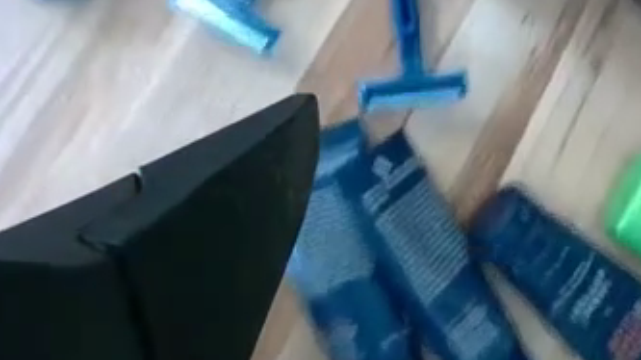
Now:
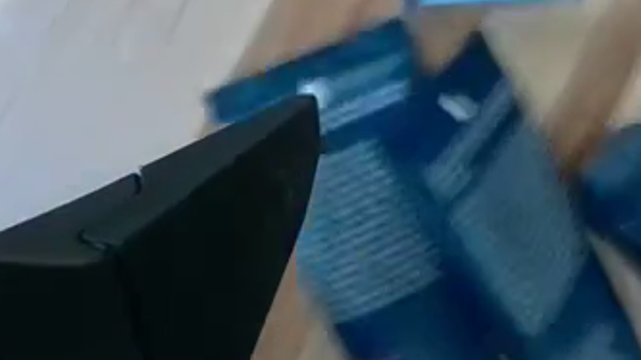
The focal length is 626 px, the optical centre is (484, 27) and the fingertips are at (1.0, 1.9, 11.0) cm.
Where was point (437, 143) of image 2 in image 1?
[371, 184]
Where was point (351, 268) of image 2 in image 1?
[317, 262]
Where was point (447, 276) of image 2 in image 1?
[376, 266]
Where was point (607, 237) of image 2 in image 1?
[489, 257]
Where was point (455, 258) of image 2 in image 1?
[380, 253]
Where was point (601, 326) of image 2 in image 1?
[480, 309]
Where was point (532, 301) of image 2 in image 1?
[430, 283]
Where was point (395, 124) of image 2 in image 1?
[347, 175]
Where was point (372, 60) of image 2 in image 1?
[340, 142]
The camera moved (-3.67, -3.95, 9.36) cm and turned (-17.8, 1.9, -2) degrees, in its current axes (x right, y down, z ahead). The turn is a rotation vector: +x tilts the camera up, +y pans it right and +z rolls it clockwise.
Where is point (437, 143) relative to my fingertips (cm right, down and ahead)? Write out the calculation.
Same point in image 1: (371, 184)
Lens distortion: small
Corrected for the turn = (371, 184) rotated by (17.8, -1.9, 2) degrees = (351, -18)
Shift in y = -18 − 143 = -161 px
Pixels from centre = -18 − 27 = -45 px
Depth = (focal length × move down − pixels from centre × move ahead) ÷ shift = (626 × (-3.95) − (-45) × 9.36) ÷ (-161) = (-2472.7 − (-421.2)) ÷ (-161) = -2051.5 ÷ (-161) = 12.7 cm
Right of the camera = (x − centre x) × depth ÷ focal length = (437 − 484) × 12.7 ÷ 626 = -1.0 cm
Down from the camera = (y − centre y) × depth ÷ focal length = (143 − 27) × 12.7 ÷ 626 = 2.4 cm
Offset = (right, down, depth) − fingertips = (-1.0, 2.4, 12.7) − (1.0, 1.9, 11.0) = (-2.0, 0.5, 1.7) cm
Between the fingers? maybe
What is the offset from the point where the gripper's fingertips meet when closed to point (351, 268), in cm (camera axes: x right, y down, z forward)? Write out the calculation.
Same point in image 1: (317, 262)
Lens distortion: small
Corrected for the turn = (317, 262) rotated by (17.8, -1.9, 2) degrees = (301, 53)
Shift in y = 53 − 268 = -215 px
Pixels from centre = 53 − 27 = 26 px
Depth = (focal length × move down − pixels from centre × move ahead) ÷ shift = (626 × (-3.95) − 26 × 9.36) ÷ (-215) = (-2472.7 − 243.36) ÷ (-215) = -2716.06 ÷ (-215) = 12.6 cm
Right of the camera = (x − centre x) × depth ÷ focal length = (351 − 484) × 12.6 ÷ 626 = -2.7 cm
Down from the camera = (y − centre y) × depth ÷ focal length = (268 − 27) × 12.6 ÷ 626 = 4.9 cm
Offset = (right, down, depth) − fingertips = (-2.7, 4.9, 12.6) − (1.0, 1.9, 11.0) = (-3.7, 3.0, 1.6) cm
Between the fingers? no
